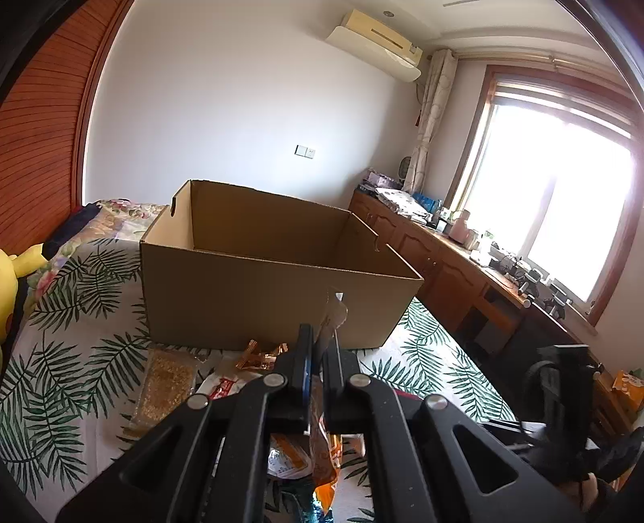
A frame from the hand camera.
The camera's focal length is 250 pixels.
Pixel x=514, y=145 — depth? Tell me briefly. The distance from the camera to pixel x=514, y=145 is 1280 millimetres.
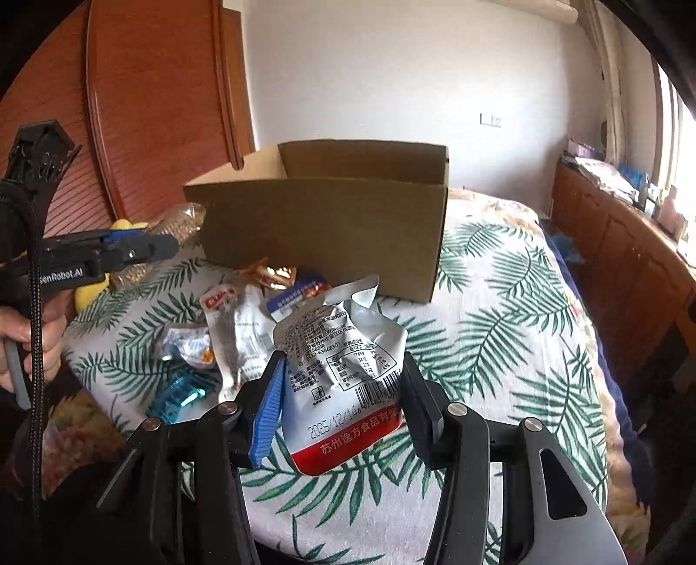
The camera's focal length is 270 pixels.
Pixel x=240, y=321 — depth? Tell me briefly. The distance from the camera to pixel x=240, y=321 is 232 millimetres.
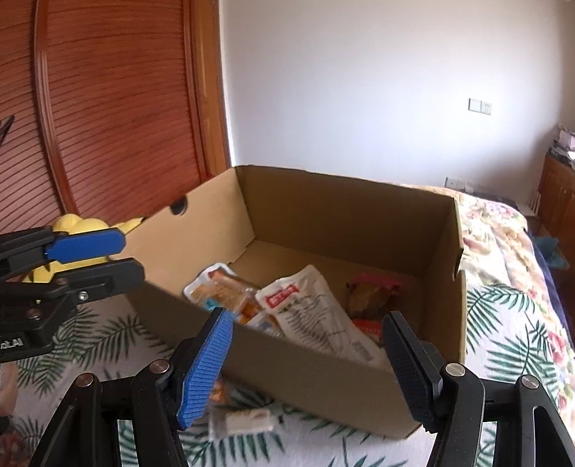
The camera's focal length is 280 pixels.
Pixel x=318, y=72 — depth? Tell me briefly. The distance from the camera to pixel x=318, y=72 is 1711 millimetres.
